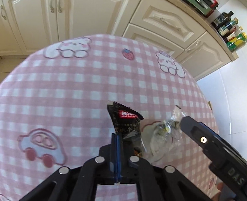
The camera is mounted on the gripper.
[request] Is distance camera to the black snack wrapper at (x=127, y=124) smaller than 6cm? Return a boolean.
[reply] False
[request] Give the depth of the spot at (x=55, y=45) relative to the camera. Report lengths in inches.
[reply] 5.9in
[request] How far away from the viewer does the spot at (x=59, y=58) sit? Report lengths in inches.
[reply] 5.7in
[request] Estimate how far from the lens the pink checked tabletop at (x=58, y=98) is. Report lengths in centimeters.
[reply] 13.0cm
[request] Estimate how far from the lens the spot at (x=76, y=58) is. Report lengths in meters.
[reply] 0.155m
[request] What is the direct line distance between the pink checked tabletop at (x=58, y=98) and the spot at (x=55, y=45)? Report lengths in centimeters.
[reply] 9.6cm
